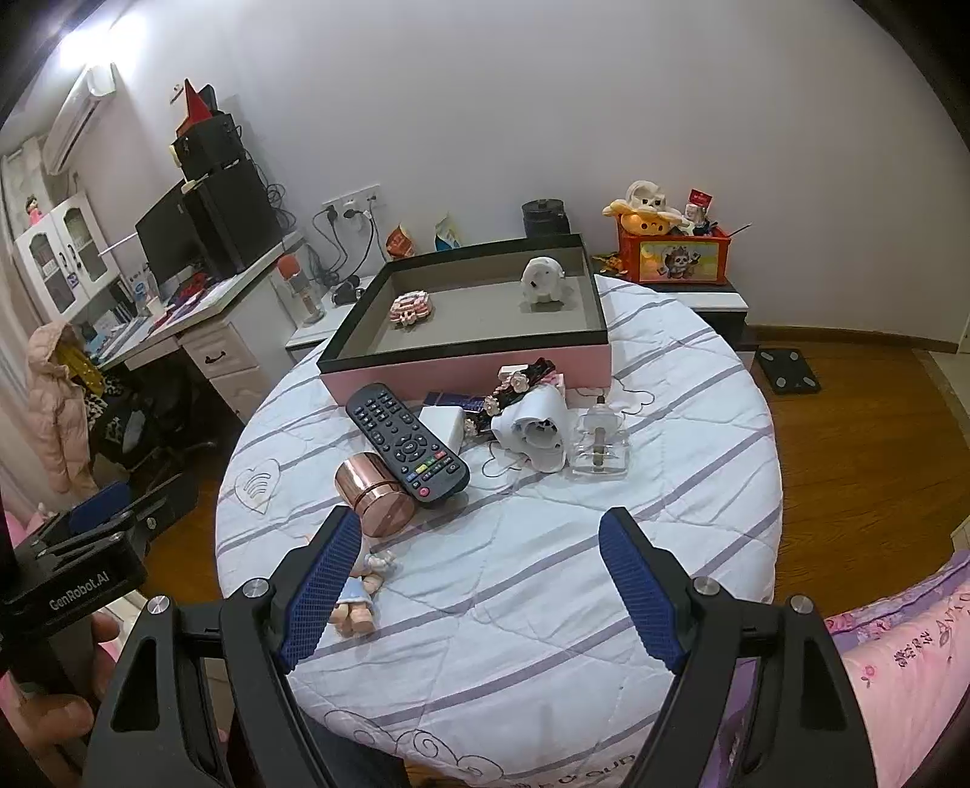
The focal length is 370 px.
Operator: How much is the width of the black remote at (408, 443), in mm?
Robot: My estimate is 43 mm.
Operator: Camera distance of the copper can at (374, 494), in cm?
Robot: 25 cm from the camera.
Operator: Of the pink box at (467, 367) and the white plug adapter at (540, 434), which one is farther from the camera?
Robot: That's the pink box.
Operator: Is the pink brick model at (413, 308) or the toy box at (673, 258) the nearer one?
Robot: That would be the pink brick model.
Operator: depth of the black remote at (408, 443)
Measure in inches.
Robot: Approximately 11 in.
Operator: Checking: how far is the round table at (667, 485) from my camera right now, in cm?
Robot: Roughly 24 cm from the viewpoint.
